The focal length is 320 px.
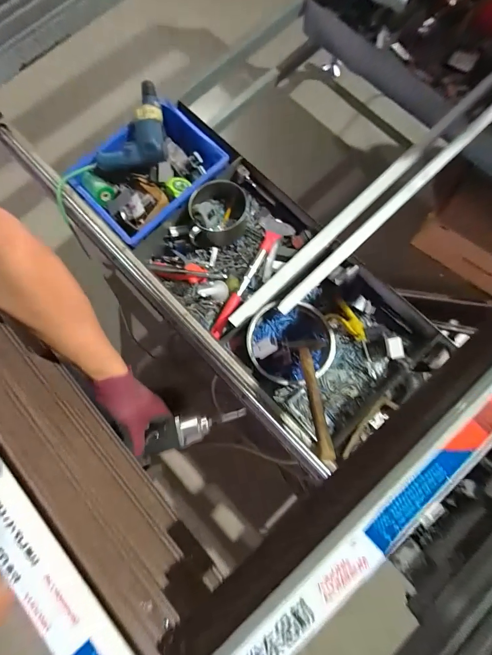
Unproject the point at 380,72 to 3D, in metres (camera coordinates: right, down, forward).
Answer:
(0.427, -0.813, 1.016)

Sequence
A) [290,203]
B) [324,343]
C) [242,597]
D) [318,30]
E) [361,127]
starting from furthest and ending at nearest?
1. [361,127]
2. [318,30]
3. [290,203]
4. [324,343]
5. [242,597]

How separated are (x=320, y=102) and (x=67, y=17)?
125.4cm

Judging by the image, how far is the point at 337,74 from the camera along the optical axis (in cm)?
163.0

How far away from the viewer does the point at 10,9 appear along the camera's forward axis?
2.154ft

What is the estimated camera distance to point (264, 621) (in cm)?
24.1

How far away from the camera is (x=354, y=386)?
81.5 cm

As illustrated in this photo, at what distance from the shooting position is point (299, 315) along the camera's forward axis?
80.9cm

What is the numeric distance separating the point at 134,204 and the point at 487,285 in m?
1.297

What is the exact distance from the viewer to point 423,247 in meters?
1.314

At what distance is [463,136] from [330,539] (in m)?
1.032

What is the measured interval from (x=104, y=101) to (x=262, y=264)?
144.4 cm

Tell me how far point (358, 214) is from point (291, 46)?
0.713 metres

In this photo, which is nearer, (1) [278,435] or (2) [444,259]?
(1) [278,435]

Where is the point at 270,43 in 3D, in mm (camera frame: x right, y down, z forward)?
(81, -935, 1049)

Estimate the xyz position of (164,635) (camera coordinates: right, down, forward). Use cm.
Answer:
(-7.3, 27.6, 28.6)

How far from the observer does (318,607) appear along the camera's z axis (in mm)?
235

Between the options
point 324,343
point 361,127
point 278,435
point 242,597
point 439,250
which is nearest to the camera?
point 242,597

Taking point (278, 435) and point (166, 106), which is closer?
point (278, 435)

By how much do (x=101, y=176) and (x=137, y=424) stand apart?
679 millimetres

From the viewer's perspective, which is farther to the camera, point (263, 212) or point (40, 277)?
point (263, 212)

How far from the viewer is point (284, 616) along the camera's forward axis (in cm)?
23.8

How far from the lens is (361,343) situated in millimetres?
832
